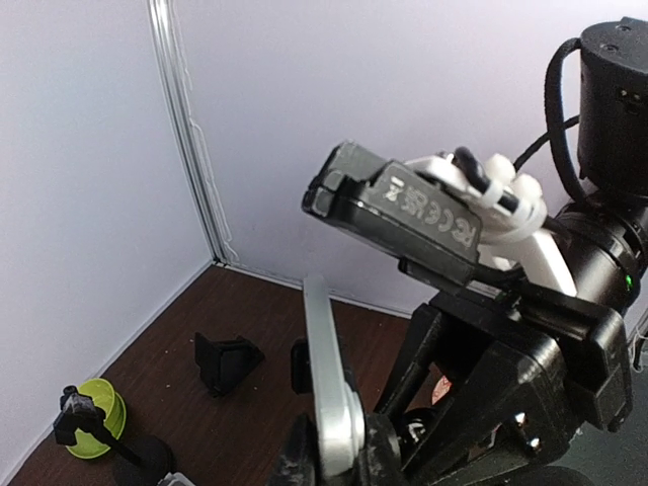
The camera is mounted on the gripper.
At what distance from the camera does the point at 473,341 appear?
Its depth is about 13.0 centimeters.

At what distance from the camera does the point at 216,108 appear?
Its depth is about 64.6 centimeters.

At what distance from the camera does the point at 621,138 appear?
Its depth is about 8.8 centimeters.

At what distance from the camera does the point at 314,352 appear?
Its depth is about 9.0 centimeters.

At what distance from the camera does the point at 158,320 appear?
Its depth is about 69.1 centimeters.

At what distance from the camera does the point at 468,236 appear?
Its depth is about 9.8 centimeters.

